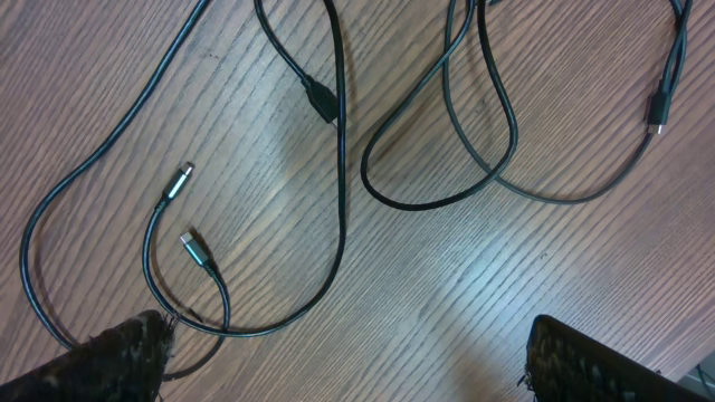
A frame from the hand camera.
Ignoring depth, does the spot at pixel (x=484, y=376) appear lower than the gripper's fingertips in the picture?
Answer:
yes
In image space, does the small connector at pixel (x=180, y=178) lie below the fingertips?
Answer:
no
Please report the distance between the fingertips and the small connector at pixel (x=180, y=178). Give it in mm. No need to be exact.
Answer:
227 mm
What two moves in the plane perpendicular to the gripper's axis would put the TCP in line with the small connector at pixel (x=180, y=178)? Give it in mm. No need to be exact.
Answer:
left 133 mm; down 28 mm
